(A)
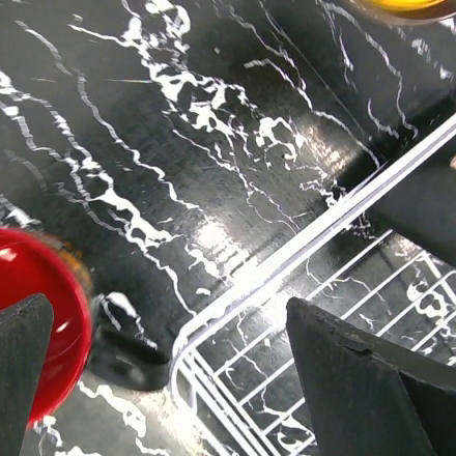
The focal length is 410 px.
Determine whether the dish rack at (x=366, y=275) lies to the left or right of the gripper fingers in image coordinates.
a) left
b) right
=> b)
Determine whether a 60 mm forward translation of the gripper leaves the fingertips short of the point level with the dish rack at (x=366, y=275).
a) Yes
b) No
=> a)
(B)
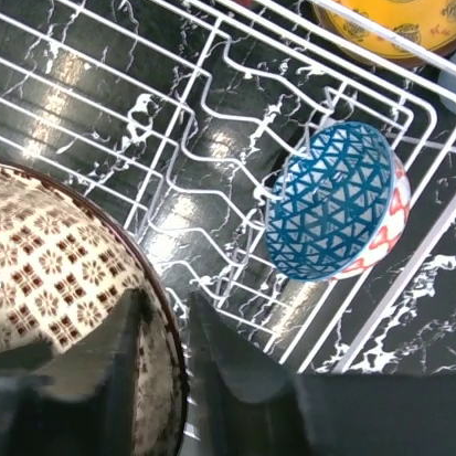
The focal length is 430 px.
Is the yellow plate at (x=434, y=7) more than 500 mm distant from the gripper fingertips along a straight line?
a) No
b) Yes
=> a)
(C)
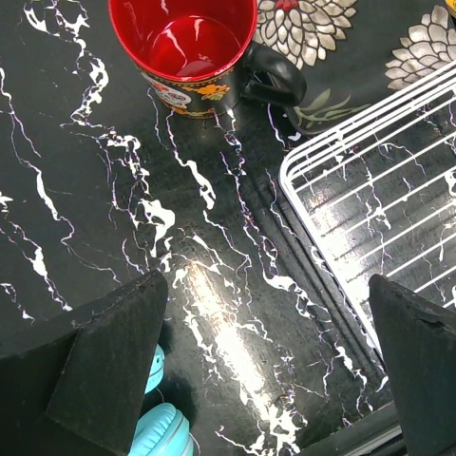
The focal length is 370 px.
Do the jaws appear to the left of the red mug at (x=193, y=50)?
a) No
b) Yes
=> a)
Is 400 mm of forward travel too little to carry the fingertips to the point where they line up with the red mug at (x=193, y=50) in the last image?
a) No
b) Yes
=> a)
